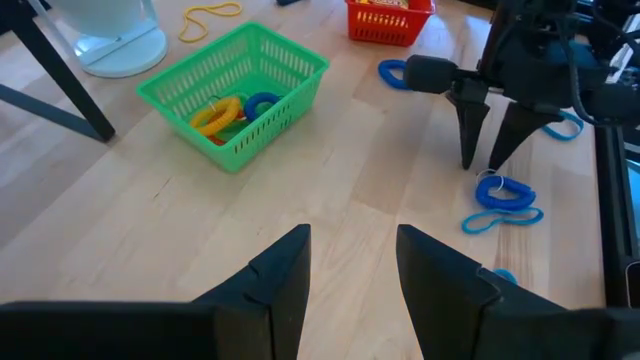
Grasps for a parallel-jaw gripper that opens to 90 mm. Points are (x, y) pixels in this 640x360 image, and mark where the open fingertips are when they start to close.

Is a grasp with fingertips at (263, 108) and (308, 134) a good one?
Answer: Yes

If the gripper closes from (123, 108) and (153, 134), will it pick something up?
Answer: No

